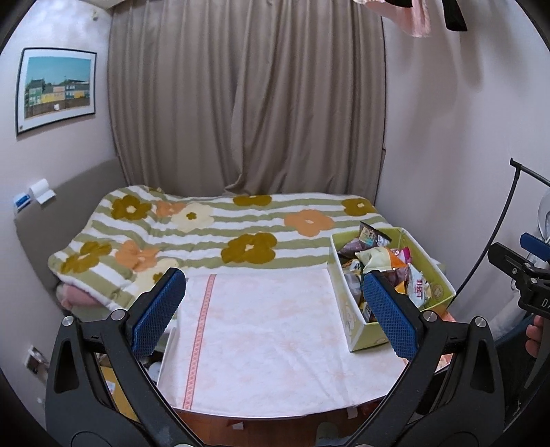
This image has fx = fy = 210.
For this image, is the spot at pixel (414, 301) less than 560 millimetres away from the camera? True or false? true
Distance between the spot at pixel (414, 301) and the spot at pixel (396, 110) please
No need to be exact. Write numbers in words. one thousand four hundred five millimetres
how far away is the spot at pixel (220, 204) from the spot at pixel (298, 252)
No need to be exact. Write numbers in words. six hundred seventy-nine millimetres
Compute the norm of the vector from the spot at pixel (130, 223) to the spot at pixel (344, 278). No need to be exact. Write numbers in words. one thousand two hundred three millimetres
